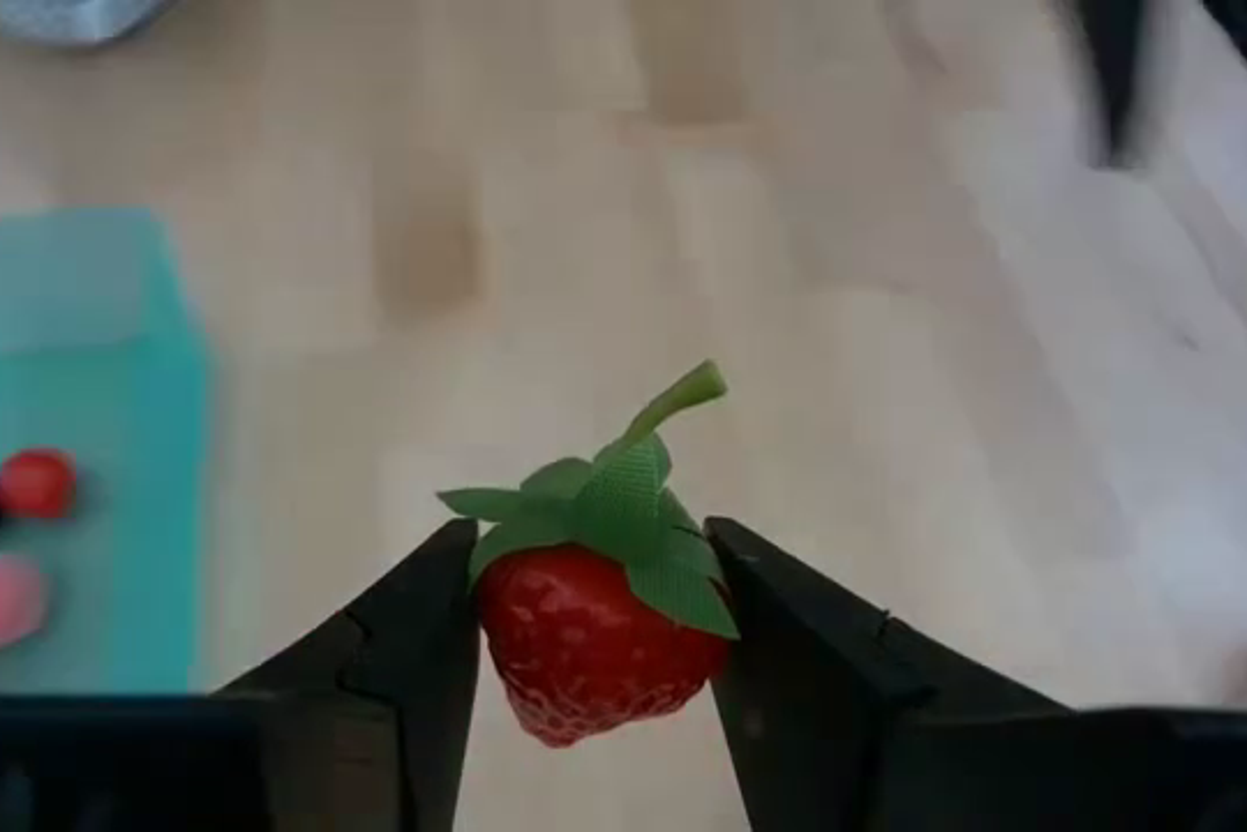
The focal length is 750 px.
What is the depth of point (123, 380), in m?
0.299
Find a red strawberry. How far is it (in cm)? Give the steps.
Pixel: (603, 666)
Edges: (576, 546), (631, 720)
Apparent span = √((631 - 576)² + (720 - 546)²) = 182 px
Physical span ≈ 2.1 cm
Distance = focal length × physical span / apparent span = 750 × 2.1 / 182 = 8.7 cm
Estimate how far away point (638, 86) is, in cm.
37.8
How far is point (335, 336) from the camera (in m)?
0.310
